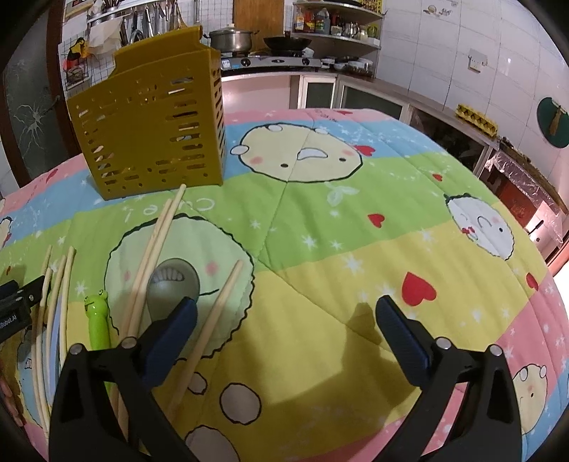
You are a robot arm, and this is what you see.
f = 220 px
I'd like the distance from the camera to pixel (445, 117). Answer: 0.788 m
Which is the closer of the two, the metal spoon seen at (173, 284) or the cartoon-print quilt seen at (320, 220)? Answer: the metal spoon
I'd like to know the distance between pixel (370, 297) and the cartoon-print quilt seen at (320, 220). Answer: 0.069 m
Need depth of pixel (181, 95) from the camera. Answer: 0.136 m
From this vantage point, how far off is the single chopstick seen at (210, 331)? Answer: 0.109 m
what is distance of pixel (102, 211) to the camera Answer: 0.170 m
